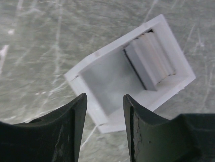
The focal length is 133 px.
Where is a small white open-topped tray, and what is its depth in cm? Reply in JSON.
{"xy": [104, 77], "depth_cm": 26.2}
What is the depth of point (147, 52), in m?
0.224
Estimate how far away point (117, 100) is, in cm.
26.8
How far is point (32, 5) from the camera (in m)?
0.238
